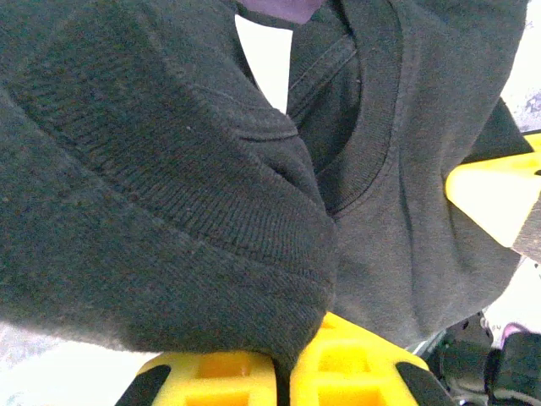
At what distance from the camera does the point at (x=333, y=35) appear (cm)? approx. 13.8cm
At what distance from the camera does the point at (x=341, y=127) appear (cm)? approx. 14.3cm
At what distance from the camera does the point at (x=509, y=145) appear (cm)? approx. 15.2cm
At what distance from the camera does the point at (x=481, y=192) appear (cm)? approx. 14.6cm
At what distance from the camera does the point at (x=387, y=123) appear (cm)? approx. 14.1cm
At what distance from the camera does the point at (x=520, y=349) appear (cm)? approx. 33.9cm
